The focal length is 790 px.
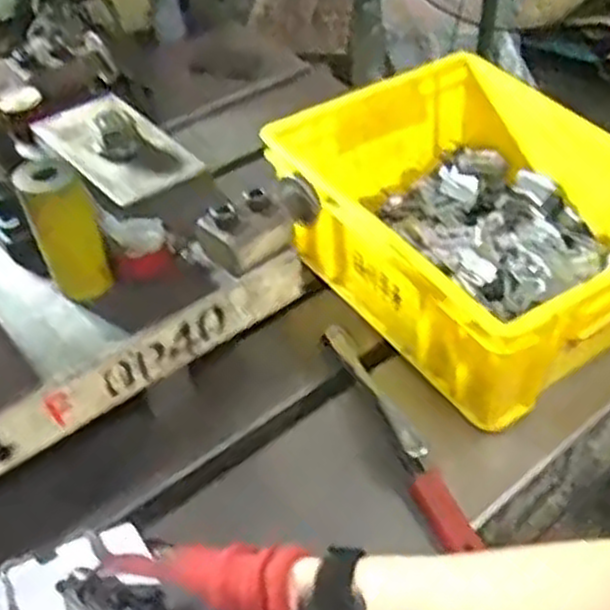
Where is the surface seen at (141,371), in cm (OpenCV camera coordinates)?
(-11.7, 4.9, 59.4)

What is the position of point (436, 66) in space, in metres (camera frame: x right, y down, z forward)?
(0.140, -0.251, 0.844)

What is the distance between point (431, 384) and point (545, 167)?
27.8 centimetres

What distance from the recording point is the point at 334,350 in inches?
27.53

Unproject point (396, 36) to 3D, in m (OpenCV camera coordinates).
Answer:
(0.261, -0.750, 2.265)

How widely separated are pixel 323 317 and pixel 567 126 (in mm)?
296

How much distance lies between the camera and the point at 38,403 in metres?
0.55

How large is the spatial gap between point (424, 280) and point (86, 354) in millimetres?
252

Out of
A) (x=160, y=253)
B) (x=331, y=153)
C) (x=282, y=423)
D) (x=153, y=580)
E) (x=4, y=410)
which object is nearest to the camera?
(x=153, y=580)

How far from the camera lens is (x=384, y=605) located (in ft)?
1.24

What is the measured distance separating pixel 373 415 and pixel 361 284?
13.6 centimetres

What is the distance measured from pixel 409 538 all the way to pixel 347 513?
0.06m

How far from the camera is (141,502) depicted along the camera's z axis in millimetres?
639

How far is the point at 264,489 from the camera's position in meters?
0.66

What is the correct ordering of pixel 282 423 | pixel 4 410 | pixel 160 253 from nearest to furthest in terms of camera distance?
pixel 4 410, pixel 160 253, pixel 282 423

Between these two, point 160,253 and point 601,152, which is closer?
point 160,253

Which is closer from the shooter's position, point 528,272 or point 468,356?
point 468,356

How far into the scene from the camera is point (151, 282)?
24.45 inches

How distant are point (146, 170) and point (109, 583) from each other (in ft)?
1.16

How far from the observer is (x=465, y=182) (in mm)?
828

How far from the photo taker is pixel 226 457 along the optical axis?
0.67 metres

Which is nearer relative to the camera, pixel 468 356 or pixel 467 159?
pixel 468 356

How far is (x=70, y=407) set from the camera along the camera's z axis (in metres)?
0.56
